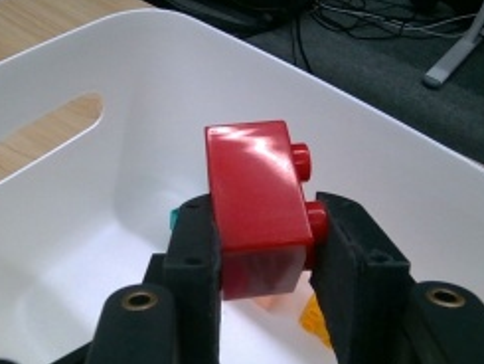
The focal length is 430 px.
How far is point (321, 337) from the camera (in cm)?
26.9
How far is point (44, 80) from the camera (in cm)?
21.8
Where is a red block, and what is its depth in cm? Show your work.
Position in the image: (271, 224)
Opposite edges: (215, 213), (305, 201)
Apparent size = √((305 − 215)² + (213 − 201)²) = 91 px
Actual size ≈ 2.0 cm
Distance = focal length × actual size ÷ apparent size = 430 × 2.0 ÷ 91 = 9.5 cm
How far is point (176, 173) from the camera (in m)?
0.316
